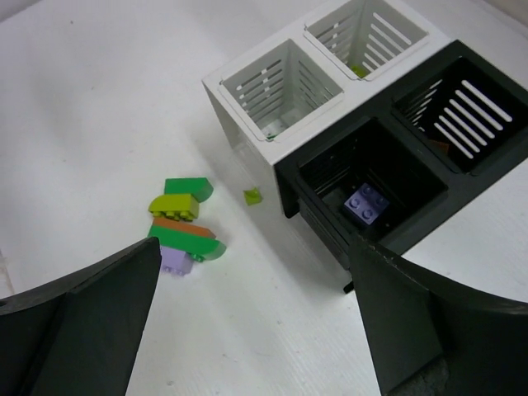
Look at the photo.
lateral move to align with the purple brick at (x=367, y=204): right by 10.4 centimeters
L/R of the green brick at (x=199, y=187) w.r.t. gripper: left
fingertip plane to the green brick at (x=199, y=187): 16.1 centimeters
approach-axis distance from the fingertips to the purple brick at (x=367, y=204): 11.8 centimeters
